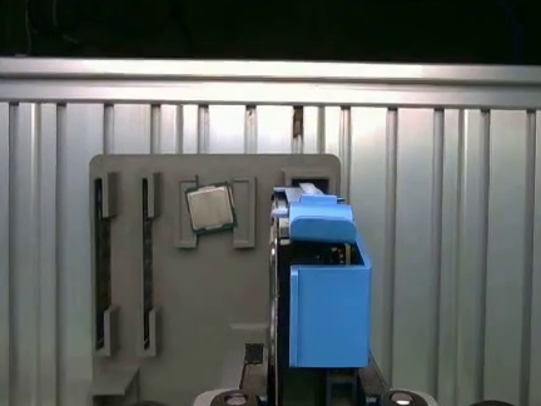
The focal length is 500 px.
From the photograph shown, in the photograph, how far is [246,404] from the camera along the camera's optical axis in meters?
0.11

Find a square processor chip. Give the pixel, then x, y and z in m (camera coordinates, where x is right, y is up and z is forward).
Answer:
(211, 207), at (-0.047, -0.003, 0.398)

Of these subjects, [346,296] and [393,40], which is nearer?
[346,296]

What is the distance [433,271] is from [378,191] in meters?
0.08

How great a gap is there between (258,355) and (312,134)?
0.28m

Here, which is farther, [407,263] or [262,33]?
[262,33]

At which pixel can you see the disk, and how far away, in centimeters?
(324, 292), 12.0 centimeters

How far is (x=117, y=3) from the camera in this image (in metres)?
1.16

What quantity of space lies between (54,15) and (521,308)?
117.9 centimetres

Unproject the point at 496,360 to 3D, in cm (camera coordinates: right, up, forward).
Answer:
(19.4, -13.5, 42.7)

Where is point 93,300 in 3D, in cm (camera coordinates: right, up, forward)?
(-14.0, -7.6, 39.9)

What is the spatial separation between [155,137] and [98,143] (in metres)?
0.05

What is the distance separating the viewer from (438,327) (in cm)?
42.5

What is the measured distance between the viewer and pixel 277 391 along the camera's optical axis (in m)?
0.13

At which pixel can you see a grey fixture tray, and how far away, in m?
(165,303), 0.417 m

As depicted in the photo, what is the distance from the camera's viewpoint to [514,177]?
16.32 inches

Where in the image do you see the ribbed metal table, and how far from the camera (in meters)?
(510,242), 0.419 meters

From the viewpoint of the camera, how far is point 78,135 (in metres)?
0.42

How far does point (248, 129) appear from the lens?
416 millimetres

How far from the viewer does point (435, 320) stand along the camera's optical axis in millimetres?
425

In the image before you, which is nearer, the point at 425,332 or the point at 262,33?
the point at 425,332
